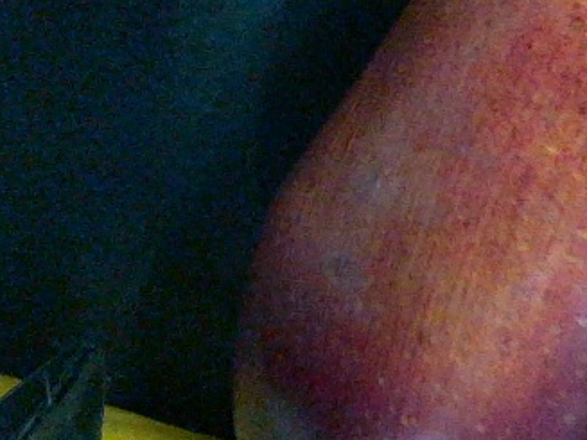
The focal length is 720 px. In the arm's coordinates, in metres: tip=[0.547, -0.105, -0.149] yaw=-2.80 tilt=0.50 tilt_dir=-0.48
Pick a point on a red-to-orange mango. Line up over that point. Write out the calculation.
Red-to-orange mango: pixel (555, 198)
Spot straight below the gripper: (396, 366)
Error right in the image ≈ 0.021 m
Error up in the image ≈ 0.029 m
Image right, in the arm's axes = (cos(yaw), sin(yaw)) = (cos(-2.80), sin(-2.80)) = (-0.942, -0.335)
Image up, in the arm's axes = (-sin(yaw), cos(yaw)) = (0.335, -0.942)
Move = error right · image right + error up · image up = 0.021 · (-0.942, -0.335) + 0.029 · (0.335, -0.942) = (-0.010, -0.034) m
New position = tip + move = (0.547, -0.105) + (-0.010, -0.034) = (0.537, -0.139) m
Length of the move = √((-0.010)² + (-0.034)²) = 0.035 m
Lined up already (within 0.02 m)? 0.035 ≥ 0.02, so no
